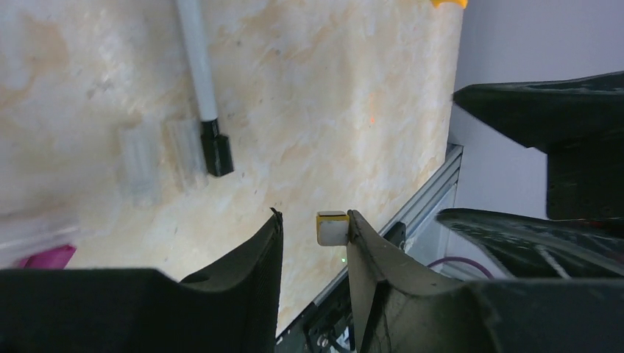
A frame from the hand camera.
the spot at pixel (309, 134) distance from viewpoint - 24.9 cm
the spot at pixel (361, 234) distance from viewpoint - 10.9 cm
the spot at pixel (370, 161) distance from viewpoint - 33.5 cm
the spot at pixel (549, 148) distance from viewpoint - 16.7 cm
the spot at pixel (308, 237) distance from viewpoint - 29.2 cm
the spot at pixel (232, 187) distance from viewpoint - 20.8 cm
